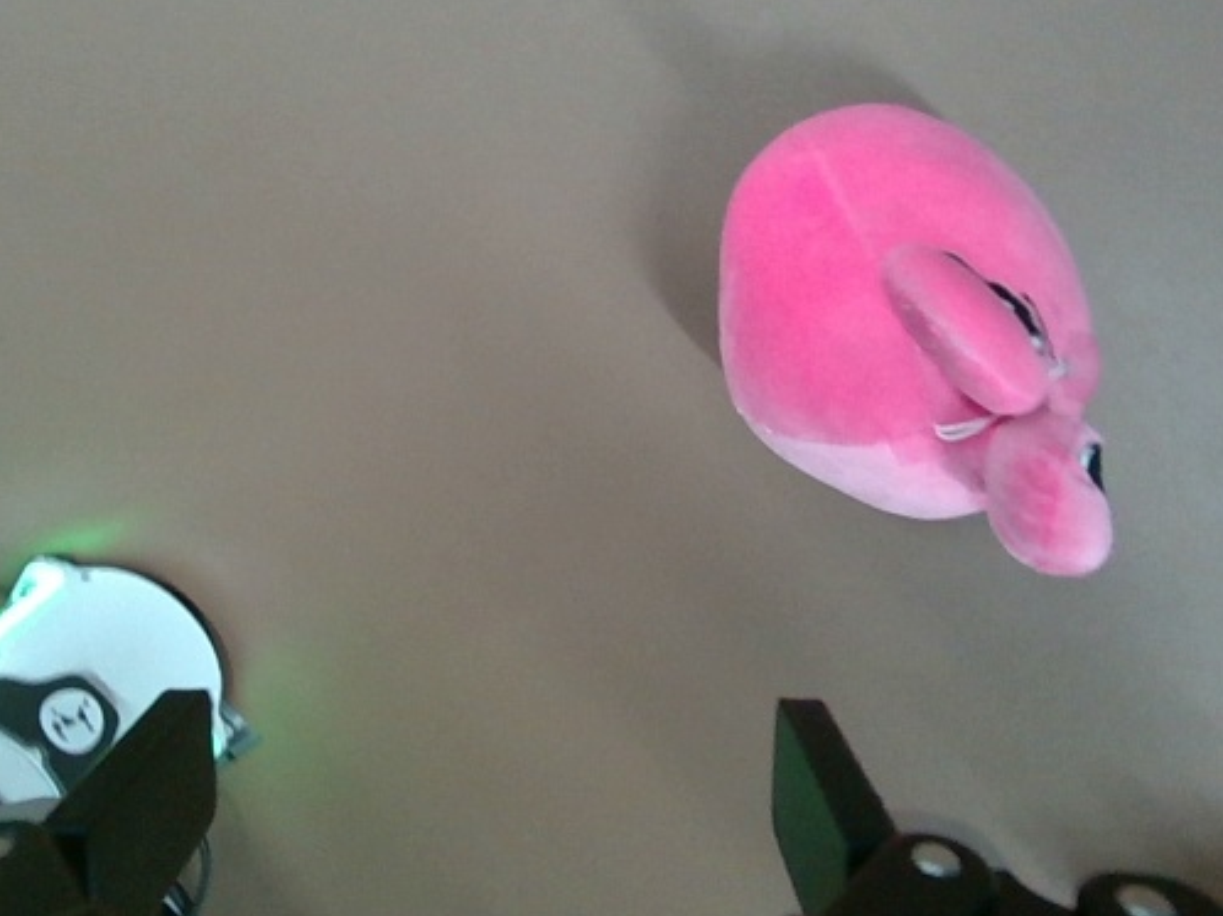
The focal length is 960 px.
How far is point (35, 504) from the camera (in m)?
0.65
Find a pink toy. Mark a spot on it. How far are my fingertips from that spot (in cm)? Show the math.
Where the fingertips would meet: at (495, 755), depth ≈ 16.4 cm
Pink toy: at (909, 354), depth ≈ 33.1 cm
Forward = object depth - fingertip depth = 33.1 - 16.4 = 16.7 cm
Right of the fingertips ≈ 13.4 cm
Down from the fingertips ≈ -7.7 cm
Straight-line distance = √(forward² + right² + down²) = √(16.7² + 13.4² + (-7.7)²) = 22.8 cm
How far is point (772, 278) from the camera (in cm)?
36.9
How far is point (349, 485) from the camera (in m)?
0.58
